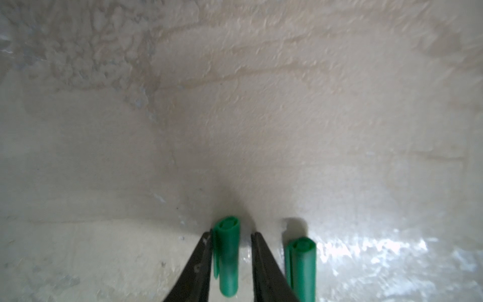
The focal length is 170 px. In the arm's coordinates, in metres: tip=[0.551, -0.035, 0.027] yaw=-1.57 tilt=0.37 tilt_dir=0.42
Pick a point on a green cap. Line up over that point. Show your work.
Green cap: pixel (227, 256)
Going straight down, the gripper lands at: (233, 242)
Gap right in the picture ≈ -0.003 m
Gap up in the picture ≈ -0.004 m
Picture right, in the arm's axes = (cos(yaw), sin(yaw)) = (cos(-1.57), sin(-1.57)) = (0.001, -1.000)
Picture up, in the arm's axes = (-sin(yaw), cos(yaw)) = (1.000, 0.001)
Move = gap right · picture right + gap up · picture up = -0.003 · (0.001, -1.000) + (-0.004) · (1.000, 0.001) = (-0.004, 0.003) m
Target = tip + move = (0.551, -0.035) + (-0.004, 0.003) = (0.547, -0.032) m
Distance to move = √((-0.004)² + 0.003²) = 0.005 m
Already lined up (within 0.02 m)? 0.005 < 0.02, so yes
